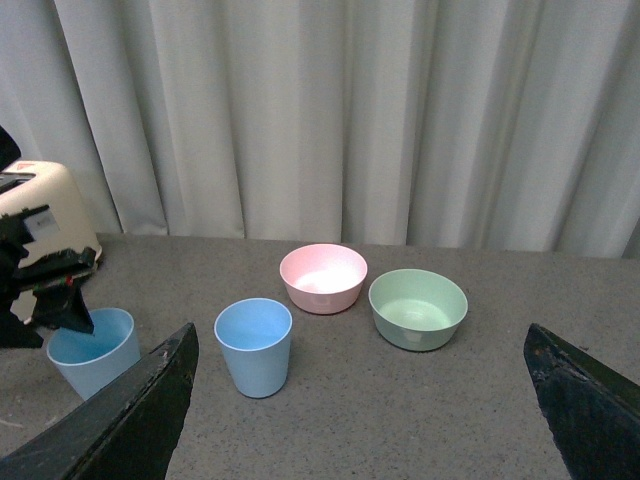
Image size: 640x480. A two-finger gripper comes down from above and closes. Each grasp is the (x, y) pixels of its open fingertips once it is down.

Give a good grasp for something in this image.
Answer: [[211, 349], [299, 336]]

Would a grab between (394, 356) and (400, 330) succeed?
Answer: Yes

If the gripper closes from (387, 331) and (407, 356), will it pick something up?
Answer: No

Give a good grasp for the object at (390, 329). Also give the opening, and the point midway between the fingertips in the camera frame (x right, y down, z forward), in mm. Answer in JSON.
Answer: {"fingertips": [[371, 320], [433, 358]], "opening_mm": 90, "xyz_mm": [95, 111, 473]}

